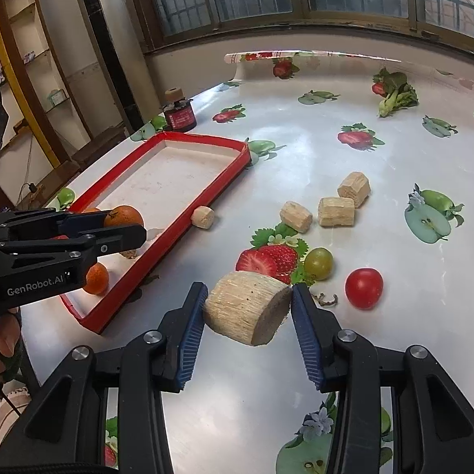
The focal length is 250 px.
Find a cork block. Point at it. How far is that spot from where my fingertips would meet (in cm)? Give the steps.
Where the fingertips would meet: at (249, 293), depth ≈ 12.9 cm
Cork block: at (246, 306), depth ≈ 10.2 cm
Forward = object depth - fingertip depth = 10.2 - 12.9 = -2.7 cm
Right of the fingertips ≈ -0.2 cm
Down from the fingertips ≈ -0.2 cm
Total distance = √(forward² + right² + down²) = √((-2.7)² + (-0.2)² + (-0.2)²) = 2.7 cm
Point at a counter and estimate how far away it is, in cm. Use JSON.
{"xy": [424, 270], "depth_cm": 19.2}
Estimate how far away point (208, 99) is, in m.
0.576
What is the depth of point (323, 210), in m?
0.237
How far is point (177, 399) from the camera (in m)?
0.160
